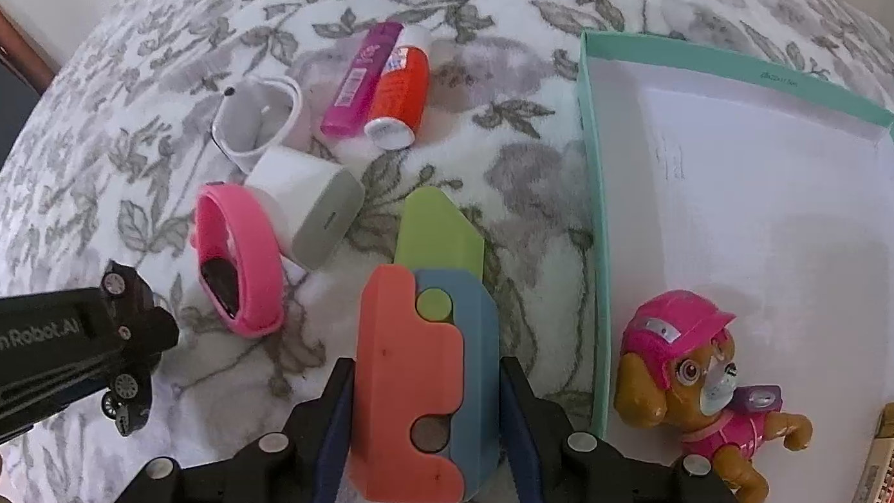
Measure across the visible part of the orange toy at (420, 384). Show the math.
True span ≈ 3.0 cm
Edge pixels: (354, 384), (462, 384)
Span in pixels = 462 - 354 = 108 px
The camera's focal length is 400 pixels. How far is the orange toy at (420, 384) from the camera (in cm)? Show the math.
Depth = focal length * true span / span in pixels = 400 * 3.0 / 108 = 11.1 cm
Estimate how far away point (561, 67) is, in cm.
17.7
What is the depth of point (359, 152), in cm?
18.3
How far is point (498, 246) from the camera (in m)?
0.153
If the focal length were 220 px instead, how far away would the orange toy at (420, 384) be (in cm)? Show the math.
Depth = focal length * true span / span in pixels = 220 * 3.0 / 108 = 6.1 cm
